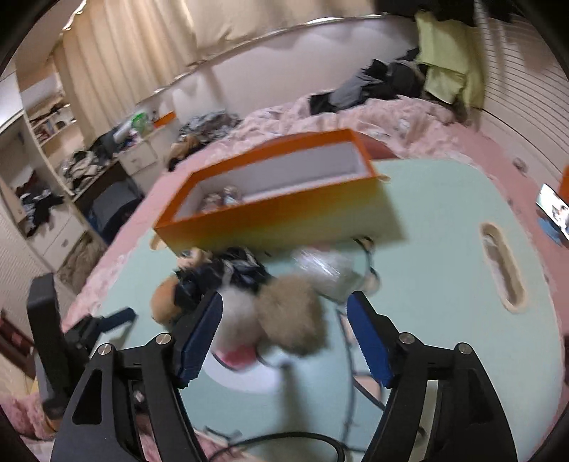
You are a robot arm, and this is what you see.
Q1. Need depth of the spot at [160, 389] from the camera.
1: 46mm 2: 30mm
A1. 1

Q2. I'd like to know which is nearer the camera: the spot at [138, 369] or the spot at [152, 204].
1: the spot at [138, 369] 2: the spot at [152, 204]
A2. 1

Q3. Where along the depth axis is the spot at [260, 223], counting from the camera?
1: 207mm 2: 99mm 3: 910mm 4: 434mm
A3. 1

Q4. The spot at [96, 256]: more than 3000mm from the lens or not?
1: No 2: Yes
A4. 1

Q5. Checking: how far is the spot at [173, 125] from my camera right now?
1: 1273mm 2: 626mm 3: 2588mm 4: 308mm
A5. 1

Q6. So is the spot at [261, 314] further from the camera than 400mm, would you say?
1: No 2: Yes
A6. 1

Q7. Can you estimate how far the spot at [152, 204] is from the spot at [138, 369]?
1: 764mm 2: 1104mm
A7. 2

